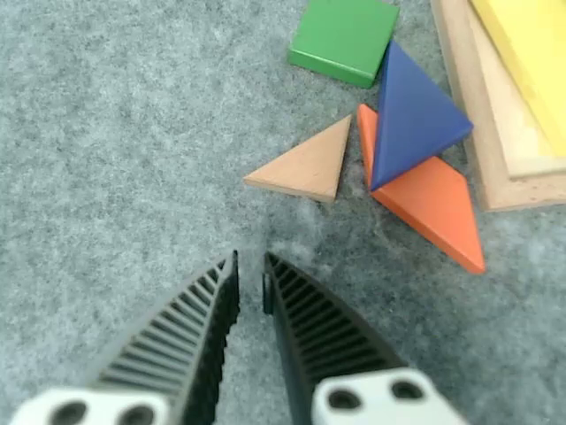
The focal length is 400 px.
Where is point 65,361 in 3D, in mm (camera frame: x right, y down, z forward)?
(-80, 54, 149)

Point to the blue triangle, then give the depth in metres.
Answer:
(414, 110), 0.147 metres

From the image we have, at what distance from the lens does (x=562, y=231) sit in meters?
0.147

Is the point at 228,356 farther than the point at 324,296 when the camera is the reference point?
Yes

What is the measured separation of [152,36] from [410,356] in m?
0.167

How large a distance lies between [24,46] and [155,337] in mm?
158

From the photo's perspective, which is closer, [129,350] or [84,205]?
[129,350]

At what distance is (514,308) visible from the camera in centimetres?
14.2

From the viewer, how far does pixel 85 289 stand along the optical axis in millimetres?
154

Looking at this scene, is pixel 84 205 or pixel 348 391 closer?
pixel 348 391

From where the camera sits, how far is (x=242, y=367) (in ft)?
0.469

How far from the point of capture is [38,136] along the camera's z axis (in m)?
0.169

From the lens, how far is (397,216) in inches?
5.99

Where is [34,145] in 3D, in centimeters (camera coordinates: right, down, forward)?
(-10.4, -2.9, 16.8)

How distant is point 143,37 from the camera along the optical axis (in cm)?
17.6

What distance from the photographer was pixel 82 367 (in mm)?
147

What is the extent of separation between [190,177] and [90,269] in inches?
2.06

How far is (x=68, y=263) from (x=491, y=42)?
18.6 centimetres

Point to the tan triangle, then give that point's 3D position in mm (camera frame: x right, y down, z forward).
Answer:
(304, 166), at (8, -18, 147)
